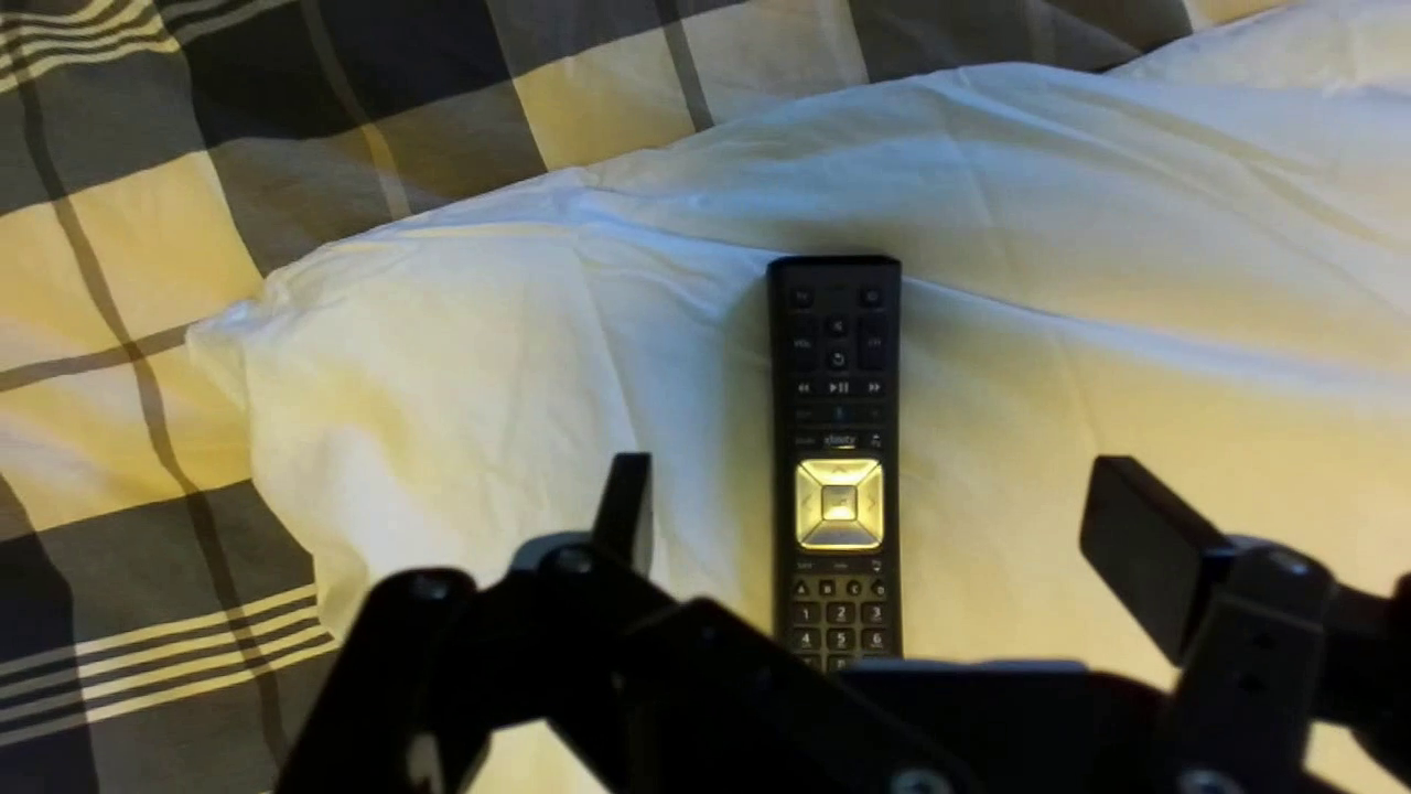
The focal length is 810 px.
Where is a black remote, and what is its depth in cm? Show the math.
Pixel: (835, 293)
Opposite edges: (777, 463), (897, 462)
Size in the image = sqrt((897 - 777)^2 + (463 - 462)^2) = 120 px
True size: about 4.4 cm
Distance from the camera = focal length * true size / size in the image = 810 * 4.4 / 120 = 29.7 cm
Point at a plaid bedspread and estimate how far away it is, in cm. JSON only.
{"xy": [233, 128], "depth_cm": 38.5}
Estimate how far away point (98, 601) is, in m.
0.40
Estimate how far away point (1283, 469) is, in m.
0.28
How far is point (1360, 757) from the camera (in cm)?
28.8
